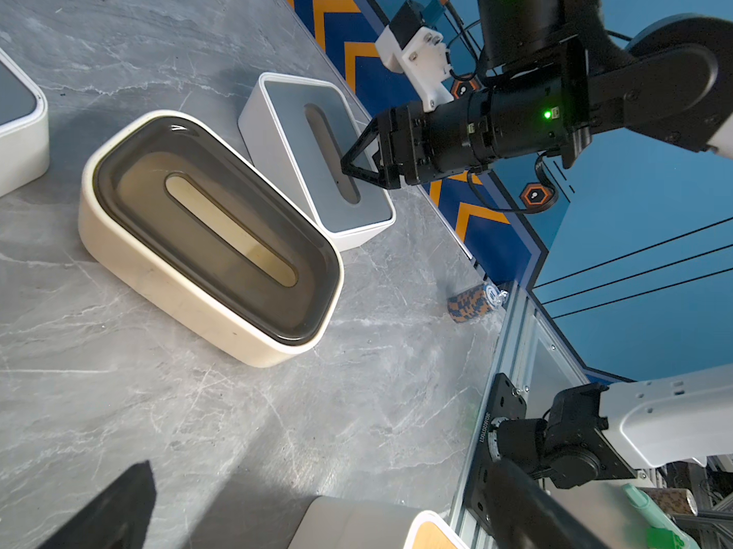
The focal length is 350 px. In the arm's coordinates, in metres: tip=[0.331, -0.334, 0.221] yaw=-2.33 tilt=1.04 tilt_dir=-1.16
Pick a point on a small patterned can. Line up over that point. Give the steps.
Small patterned can: pixel (471, 306)
Where the gripper would land: (164, 470)
Gap right in the image ≈ 0.359 m
Gap up in the image ≈ 0.187 m
Image right, in the arm's axes = (cos(yaw), sin(yaw)) = (cos(-2.33), sin(-2.33)) = (-0.688, -0.725)
Image up, in the arm's axes = (-sin(yaw), cos(yaw)) = (0.725, -0.688)
Move = gap right · image right + gap up · image up = 0.359 · (-0.688, -0.725) + 0.187 · (0.725, -0.688) = (-0.111, -0.389) m
New position = tip + move = (0.331, -0.334) + (-0.111, -0.389) = (0.220, -0.723) m
Length of the move = √((-0.111)² + (-0.389)²) = 0.405 m
Lined up to begin with (within 0.02 m)? 0.405 ≥ 0.02, so no
